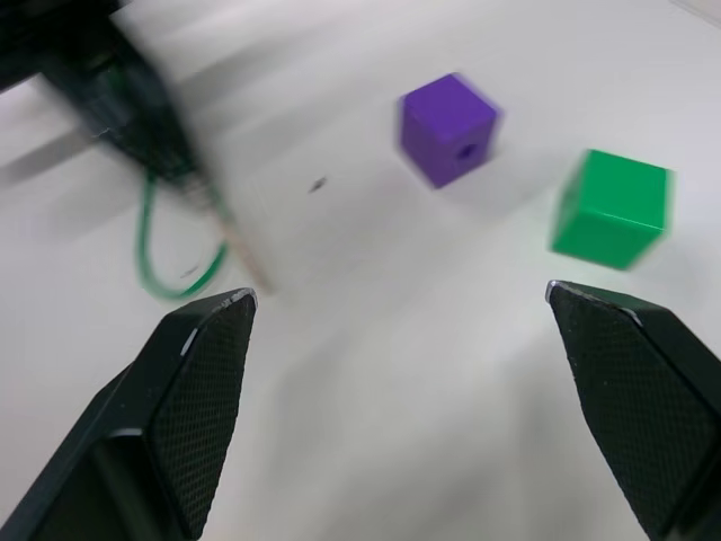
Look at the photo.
Going straight from the surface at (x=647, y=245) to the surface at (x=417, y=90) covers 99 millimeters.
Going straight from the surface at (x=544, y=260) to the surface at (x=559, y=256) covers 6 millimeters.
Going straight from the surface at (x=448, y=126) to the surface at (x=474, y=389) covers 93 millimeters.
Looking through the camera, the surface at (x=417, y=90) is about 170 millimeters away.
The surface at (x=448, y=126) sits 162 millimeters from the camera.
The distance from the camera to the surface at (x=474, y=389) is 130 millimeters.
The camera is separated from the surface at (x=544, y=260) by 164 millimeters.
